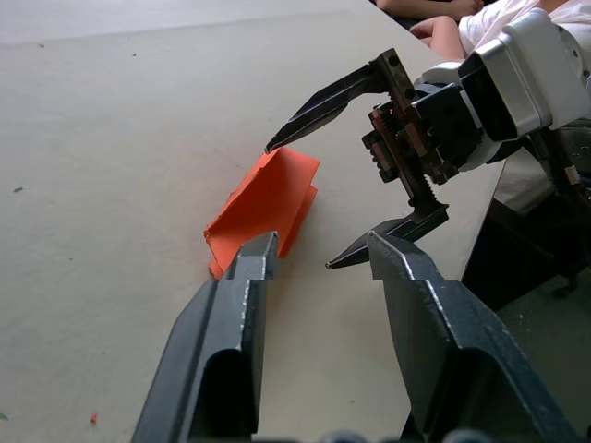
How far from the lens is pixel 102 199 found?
200mm

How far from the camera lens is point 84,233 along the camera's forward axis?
0.184 meters

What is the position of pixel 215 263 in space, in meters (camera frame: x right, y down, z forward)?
(-0.043, 0.024, 0.199)

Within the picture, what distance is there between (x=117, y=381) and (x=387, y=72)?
0.191 meters

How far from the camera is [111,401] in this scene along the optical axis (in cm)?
14.4

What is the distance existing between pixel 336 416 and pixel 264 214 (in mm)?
113

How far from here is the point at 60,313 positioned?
0.514ft

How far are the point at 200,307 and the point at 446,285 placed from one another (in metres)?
0.049

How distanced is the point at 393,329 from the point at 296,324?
12.3 cm

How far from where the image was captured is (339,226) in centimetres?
26.1

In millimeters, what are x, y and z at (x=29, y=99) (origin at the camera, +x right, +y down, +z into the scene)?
(-160, -72, 218)

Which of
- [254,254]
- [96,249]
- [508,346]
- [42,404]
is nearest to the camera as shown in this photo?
[508,346]

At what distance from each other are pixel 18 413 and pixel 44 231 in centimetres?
8.1

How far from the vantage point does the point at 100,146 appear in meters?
0.221

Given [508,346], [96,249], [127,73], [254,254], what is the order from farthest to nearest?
[127,73], [96,249], [254,254], [508,346]

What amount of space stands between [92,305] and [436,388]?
0.153 metres

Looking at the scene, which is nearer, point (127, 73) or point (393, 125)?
point (393, 125)

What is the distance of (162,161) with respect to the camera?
9.22 inches

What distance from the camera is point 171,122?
25.9cm

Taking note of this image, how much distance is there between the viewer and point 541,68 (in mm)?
146

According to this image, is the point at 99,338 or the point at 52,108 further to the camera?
the point at 52,108

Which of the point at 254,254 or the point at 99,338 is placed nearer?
the point at 254,254

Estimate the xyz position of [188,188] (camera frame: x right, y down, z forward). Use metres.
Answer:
(-0.067, -0.019, 0.230)
